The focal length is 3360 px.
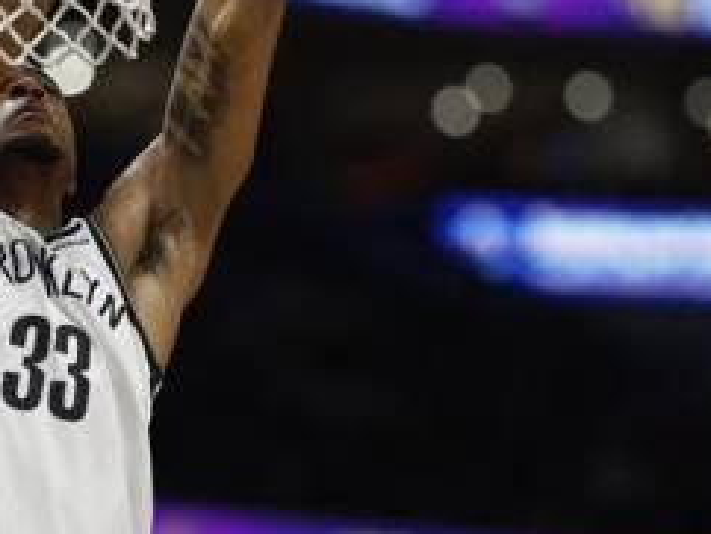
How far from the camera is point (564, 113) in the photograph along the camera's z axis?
86.3 feet

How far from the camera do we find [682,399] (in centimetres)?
2067

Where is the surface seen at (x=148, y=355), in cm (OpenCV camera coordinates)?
(-30, 13, 481)

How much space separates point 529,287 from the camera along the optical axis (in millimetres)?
23571

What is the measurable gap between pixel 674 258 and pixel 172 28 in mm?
4452

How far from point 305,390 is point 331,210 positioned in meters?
3.41

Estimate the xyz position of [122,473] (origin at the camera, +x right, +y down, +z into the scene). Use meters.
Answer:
(-0.32, 0.29, 4.67)

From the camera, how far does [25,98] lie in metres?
4.88

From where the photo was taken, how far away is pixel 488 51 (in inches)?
1000

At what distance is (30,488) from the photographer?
4.53m

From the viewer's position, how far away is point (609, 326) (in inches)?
954

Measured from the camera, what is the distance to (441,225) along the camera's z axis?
2396cm

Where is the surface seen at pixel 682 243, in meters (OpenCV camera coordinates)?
(2.36, -0.17, 24.24)

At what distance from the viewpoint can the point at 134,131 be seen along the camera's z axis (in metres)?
21.4
